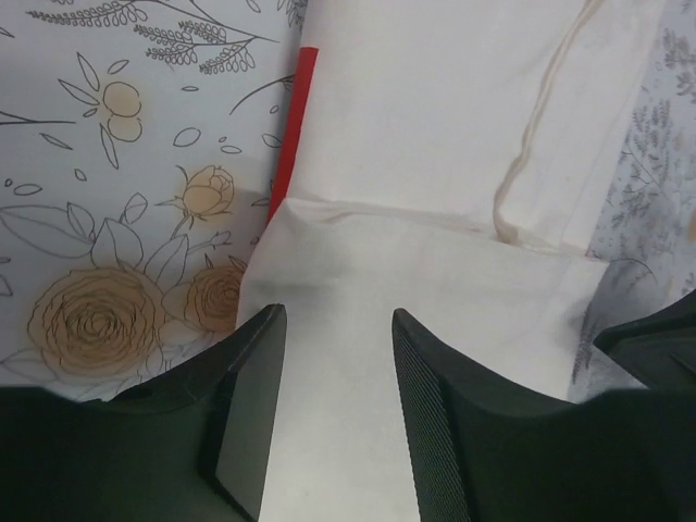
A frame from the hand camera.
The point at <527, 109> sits 8.9 inches from the camera.
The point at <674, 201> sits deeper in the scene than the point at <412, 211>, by 6.6 inches.
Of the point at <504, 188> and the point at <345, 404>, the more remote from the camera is the point at <504, 188>.
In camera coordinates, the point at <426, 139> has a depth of 7.5 inches.
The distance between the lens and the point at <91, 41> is 4.8 inches.
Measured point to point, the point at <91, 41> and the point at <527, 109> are 8.0 inches apart.
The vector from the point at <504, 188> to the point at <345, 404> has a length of 5.4 inches.
